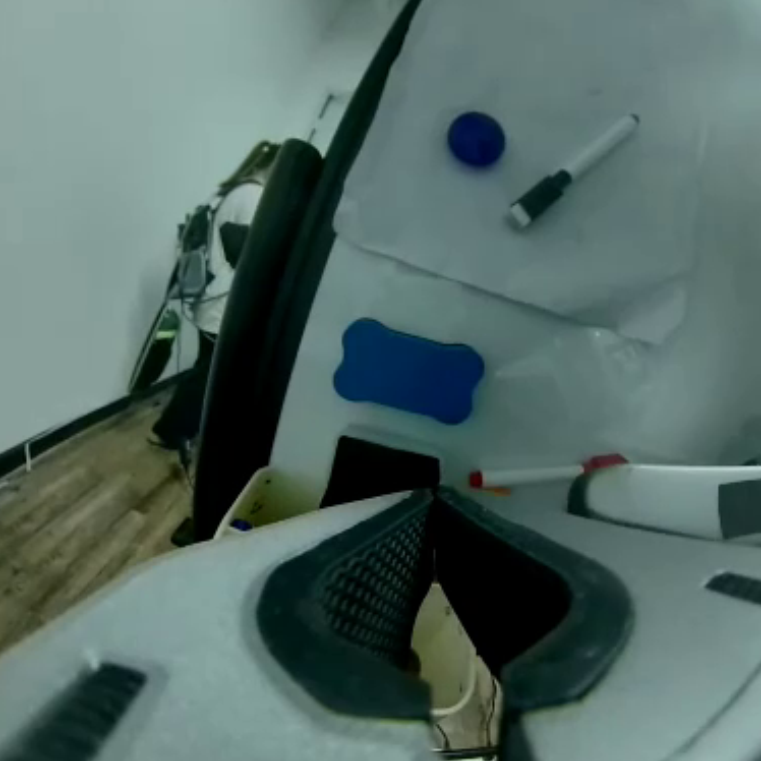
How long is the eraser, measured along its longest visible side? (in centimeters)
=> 6.7
Please estimate how far the red-capped marker at x=546, y=477 lies from the cream whiteboard box at x=249, y=503. (in centimeters)
=> 17.0
Hey, how wide's the eraser? (in centimeters)
=> 3.7
